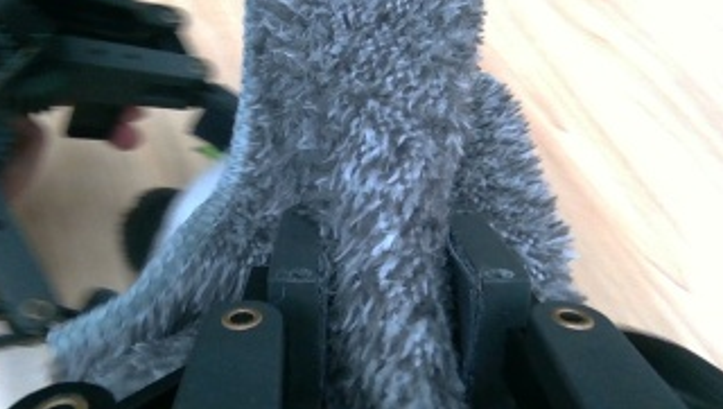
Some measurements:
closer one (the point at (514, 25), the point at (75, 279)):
point at (75, 279)
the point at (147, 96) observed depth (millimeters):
166
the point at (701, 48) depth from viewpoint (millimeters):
300
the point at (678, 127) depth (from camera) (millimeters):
275
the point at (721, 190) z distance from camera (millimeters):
260
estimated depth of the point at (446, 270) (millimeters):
87
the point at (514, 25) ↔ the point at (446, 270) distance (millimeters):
254
